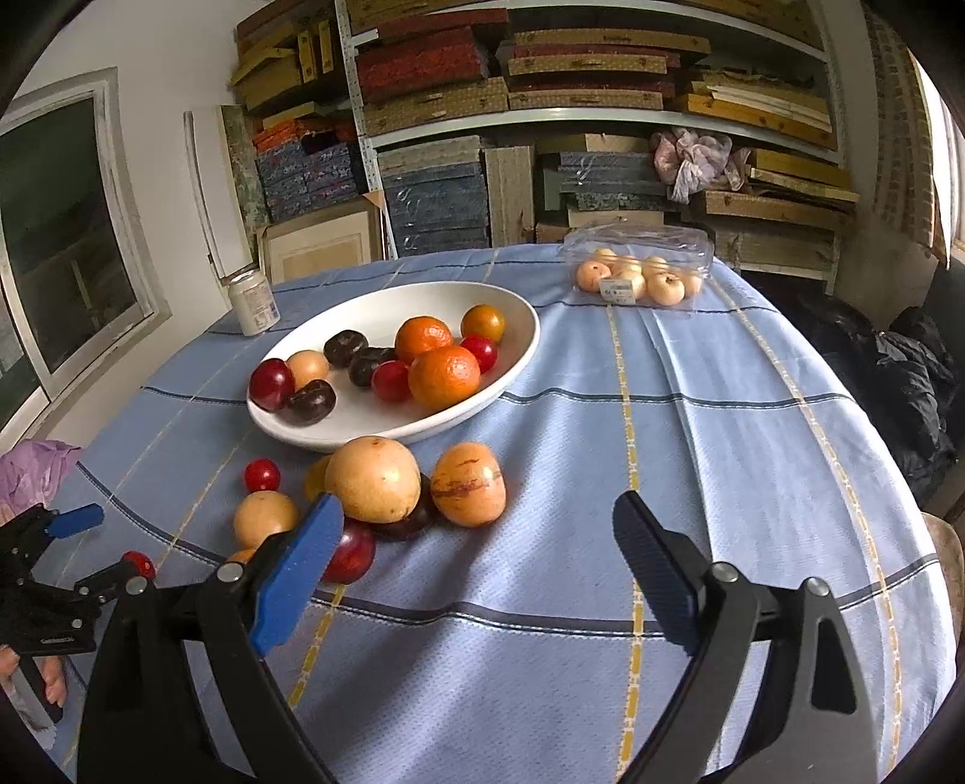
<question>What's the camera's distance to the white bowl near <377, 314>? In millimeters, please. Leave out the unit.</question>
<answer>394</answer>
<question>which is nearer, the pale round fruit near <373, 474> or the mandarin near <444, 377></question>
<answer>pale round fruit</answer>
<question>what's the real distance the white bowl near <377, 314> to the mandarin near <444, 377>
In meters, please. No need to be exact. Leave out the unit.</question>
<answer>0.20</answer>
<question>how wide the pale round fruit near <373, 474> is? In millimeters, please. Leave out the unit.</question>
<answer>45</answer>
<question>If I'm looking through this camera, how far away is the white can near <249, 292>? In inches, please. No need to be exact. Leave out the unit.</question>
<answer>17</answer>
